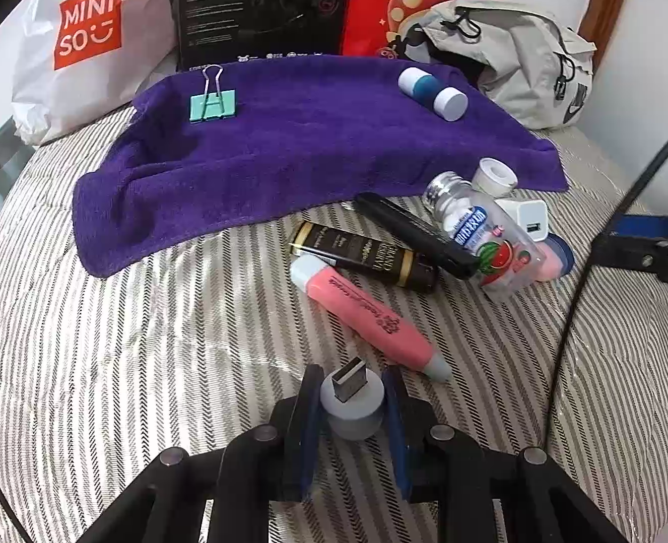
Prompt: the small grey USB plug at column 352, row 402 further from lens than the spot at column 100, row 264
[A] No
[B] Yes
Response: A

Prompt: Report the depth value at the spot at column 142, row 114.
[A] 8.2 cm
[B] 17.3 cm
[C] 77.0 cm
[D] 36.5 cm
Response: B

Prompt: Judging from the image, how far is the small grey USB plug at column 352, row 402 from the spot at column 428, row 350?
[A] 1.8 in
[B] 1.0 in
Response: A

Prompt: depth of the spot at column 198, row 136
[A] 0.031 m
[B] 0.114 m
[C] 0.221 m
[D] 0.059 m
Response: C

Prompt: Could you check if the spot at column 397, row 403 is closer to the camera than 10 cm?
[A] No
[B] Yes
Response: B

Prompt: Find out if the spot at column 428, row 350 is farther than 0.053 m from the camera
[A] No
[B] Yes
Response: B

